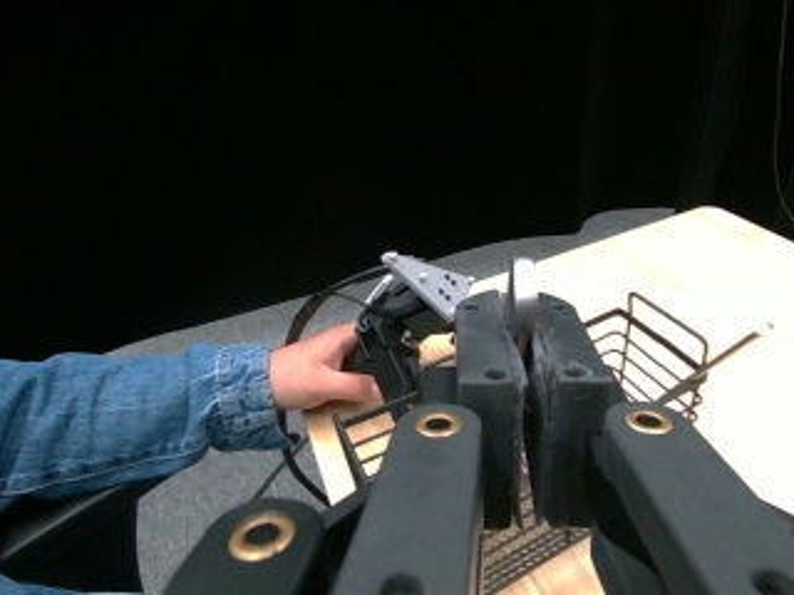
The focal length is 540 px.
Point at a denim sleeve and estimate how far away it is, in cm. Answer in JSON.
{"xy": [63, 427], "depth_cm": 39.7}
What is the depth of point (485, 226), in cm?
160.8
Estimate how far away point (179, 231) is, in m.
1.32
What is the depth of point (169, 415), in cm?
42.7
